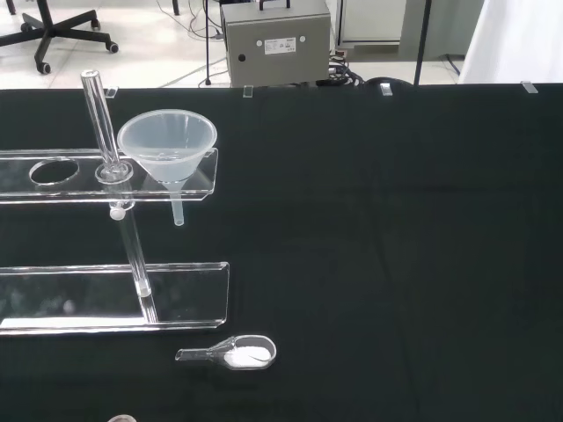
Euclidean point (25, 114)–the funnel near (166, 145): 55.7cm
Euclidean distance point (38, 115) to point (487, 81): 122.2cm
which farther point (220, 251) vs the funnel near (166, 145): point (220, 251)
